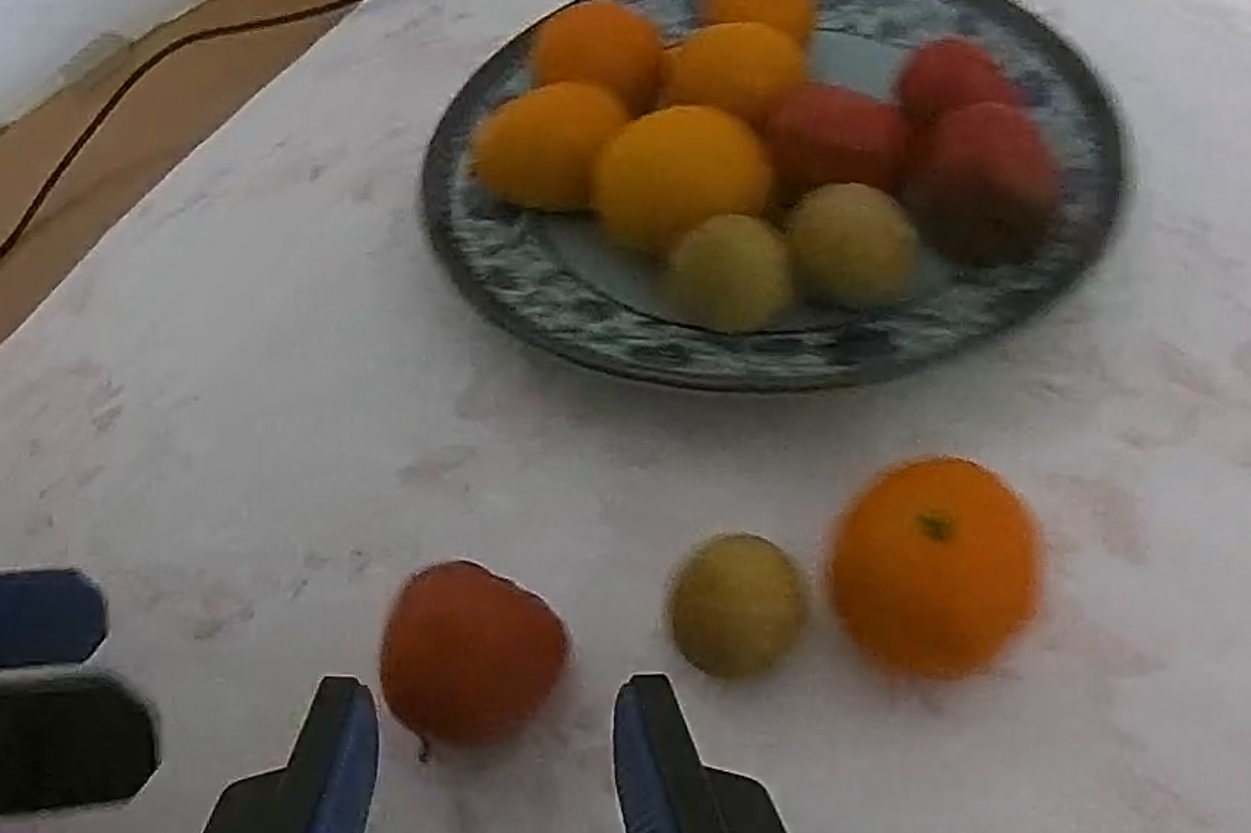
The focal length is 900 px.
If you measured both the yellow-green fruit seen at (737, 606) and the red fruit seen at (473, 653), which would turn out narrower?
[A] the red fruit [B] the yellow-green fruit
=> B
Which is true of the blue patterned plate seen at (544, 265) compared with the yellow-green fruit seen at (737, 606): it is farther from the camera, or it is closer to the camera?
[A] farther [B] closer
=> A
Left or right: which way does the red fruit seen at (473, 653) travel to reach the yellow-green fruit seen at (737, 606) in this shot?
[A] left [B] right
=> B
